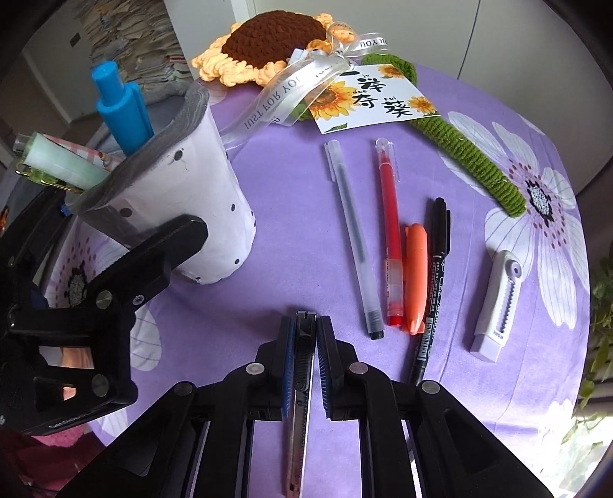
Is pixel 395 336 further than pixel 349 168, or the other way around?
pixel 349 168

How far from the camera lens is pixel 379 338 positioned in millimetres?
119

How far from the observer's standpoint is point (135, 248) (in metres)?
0.07

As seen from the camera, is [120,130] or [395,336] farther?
[395,336]

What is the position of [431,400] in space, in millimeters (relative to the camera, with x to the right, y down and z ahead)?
(40, 44, 57)

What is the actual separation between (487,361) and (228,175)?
7.26 inches

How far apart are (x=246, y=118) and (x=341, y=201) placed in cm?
11.6

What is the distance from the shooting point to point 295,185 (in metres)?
0.16

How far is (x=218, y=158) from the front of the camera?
0.280 feet

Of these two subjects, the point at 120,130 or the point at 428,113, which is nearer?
the point at 120,130

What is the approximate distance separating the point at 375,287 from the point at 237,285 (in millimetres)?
82

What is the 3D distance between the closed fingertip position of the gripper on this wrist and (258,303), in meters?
0.03

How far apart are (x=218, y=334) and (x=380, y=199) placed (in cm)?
13.8

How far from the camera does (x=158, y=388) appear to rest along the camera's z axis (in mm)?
119

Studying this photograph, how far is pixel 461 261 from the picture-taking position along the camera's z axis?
135mm

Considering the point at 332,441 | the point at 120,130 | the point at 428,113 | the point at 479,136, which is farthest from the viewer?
the point at 479,136

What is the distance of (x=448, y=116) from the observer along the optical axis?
0.19 metres

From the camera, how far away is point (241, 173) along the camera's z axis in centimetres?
17.0

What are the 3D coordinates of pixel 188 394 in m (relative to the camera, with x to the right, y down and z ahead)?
(-0.037, 0.043, 0.061)

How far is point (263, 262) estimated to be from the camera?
14.3 cm

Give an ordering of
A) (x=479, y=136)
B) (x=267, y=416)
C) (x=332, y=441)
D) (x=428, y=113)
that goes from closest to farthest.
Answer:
1. (x=267, y=416)
2. (x=332, y=441)
3. (x=428, y=113)
4. (x=479, y=136)

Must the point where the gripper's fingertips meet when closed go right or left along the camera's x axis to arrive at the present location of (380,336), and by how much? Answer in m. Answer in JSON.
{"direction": "right", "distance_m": 0.040}

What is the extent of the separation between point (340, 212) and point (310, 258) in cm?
3.8

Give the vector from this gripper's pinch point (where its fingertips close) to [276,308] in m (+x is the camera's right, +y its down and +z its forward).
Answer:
(-0.017, -0.009, 0.004)

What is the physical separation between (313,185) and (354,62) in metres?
0.15

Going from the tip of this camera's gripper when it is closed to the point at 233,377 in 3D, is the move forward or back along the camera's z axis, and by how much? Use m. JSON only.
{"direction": "back", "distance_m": 0.058}

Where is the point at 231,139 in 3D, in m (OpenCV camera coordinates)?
(-0.066, -0.110, 0.184)
